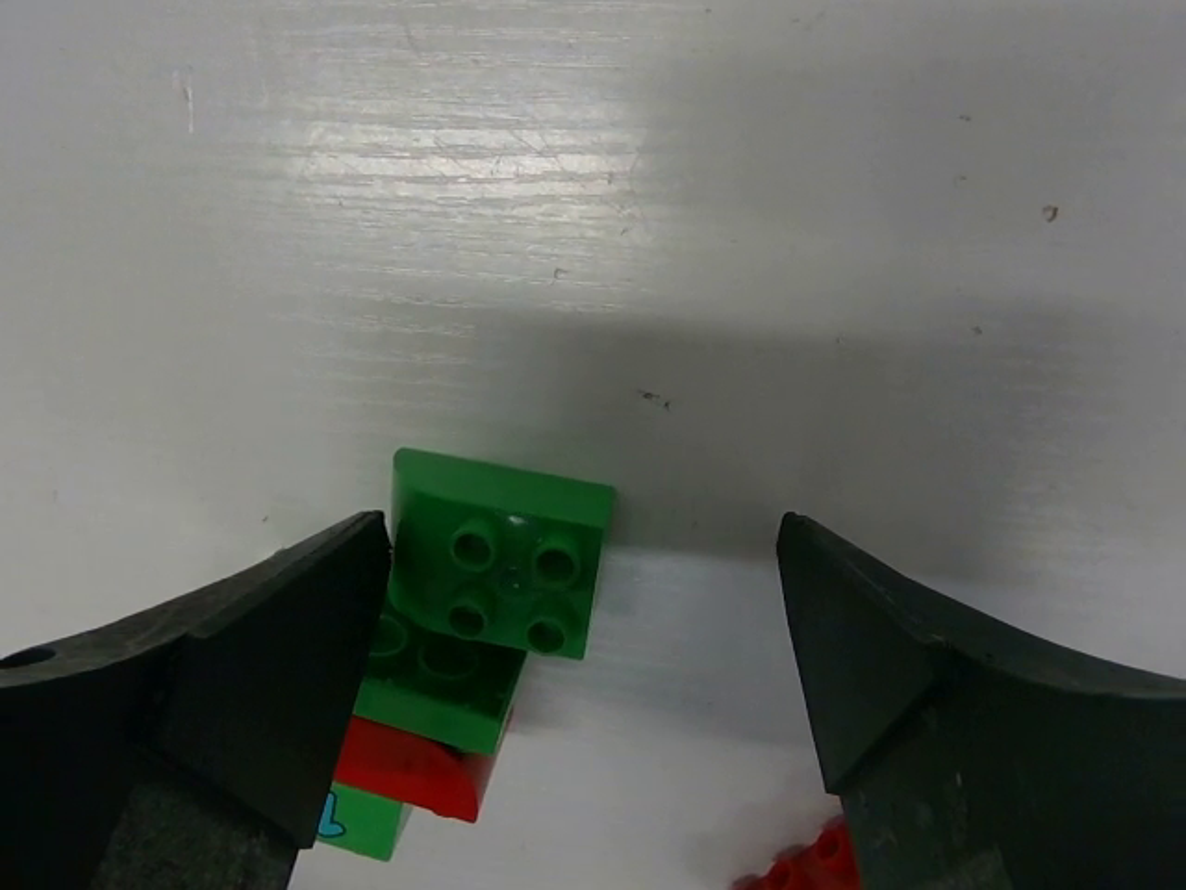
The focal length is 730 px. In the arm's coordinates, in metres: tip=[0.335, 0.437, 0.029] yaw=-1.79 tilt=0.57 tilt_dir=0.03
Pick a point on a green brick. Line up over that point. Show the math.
Green brick: pixel (360, 824)
Where the gripper would land: (580, 533)
Gap right in the picture ≈ -0.044 m
Gap up in the picture ≈ -0.061 m
Picture right, in the arm's axes = (cos(yaw), sin(yaw)) = (cos(-1.79), sin(-1.79)) = (-0.217, -0.976)
Picture up, in the arm's axes = (-sin(yaw), cos(yaw)) = (0.976, -0.217)
Move = gap right * picture right + gap up * picture up = -0.044 * (-0.217, -0.976) + (-0.061) * (0.976, -0.217) = (-0.050, 0.056) m
Goal = tip + move = (0.335, 0.437) + (-0.050, 0.056) = (0.285, 0.493) m
Length of the move = sqrt((-0.050)^2 + 0.056^2) = 0.075 m
Lined up before the move (within 0.02 m)? 0.075 >= 0.02, so no
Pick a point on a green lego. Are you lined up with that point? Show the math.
Green lego: pixel (495, 542)
Where the gripper would land: (580, 533)
Gap right in the picture ≈ -0.012 m
Gap up in the picture ≈ 0.004 m
Picture right, in the arm's axes = (cos(yaw), sin(yaw)) = (cos(-1.79), sin(-1.79)) = (-0.217, -0.976)
Picture up, in the arm's axes = (-sin(yaw), cos(yaw)) = (0.976, -0.217)
Move = gap right * picture right + gap up * picture up = -0.012 * (-0.217, -0.976) + 0.004 * (0.976, -0.217) = (0.007, 0.011) m
Goal = tip + move = (0.335, 0.437) + (0.007, 0.011) = (0.342, 0.448) m
Length of the move = sqrt(0.007^2 + 0.011^2) = 0.013 m
Lined up (within 0.02 m)? 0.013 < 0.02, so yes
